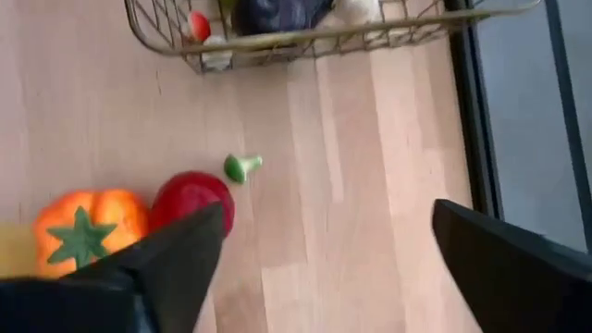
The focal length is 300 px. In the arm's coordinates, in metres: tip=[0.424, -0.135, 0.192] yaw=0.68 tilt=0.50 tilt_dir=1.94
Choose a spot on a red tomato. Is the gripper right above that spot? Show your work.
Red tomato: at (194, 189)
Going straight down, the gripper lands at: (273, 208)
Gap right in the image ~ -0.068 m
Gap up in the image ~ 0.016 m
Image right, in the arm's axes = (cos(yaw), sin(yaw)) = (cos(0.68), sin(0.68)) = (0.778, 0.629)
Image up, in the arm's axes = (-sin(yaw), cos(yaw)) = (-0.629, 0.778)
Move = gap right * image right + gap up * image up = -0.068 * (0.778, 0.629) + 0.016 * (-0.629, 0.778) = (-0.063, -0.030) m
Target = tip + move = (0.424, -0.135) + (-0.063, -0.030) = (0.361, -0.165) m
Distance to move = sqrt((-0.063)**2 + (-0.030)**2) = 0.070 m
Lined up (within 0.02 m)? 0.070 >= 0.02, so no
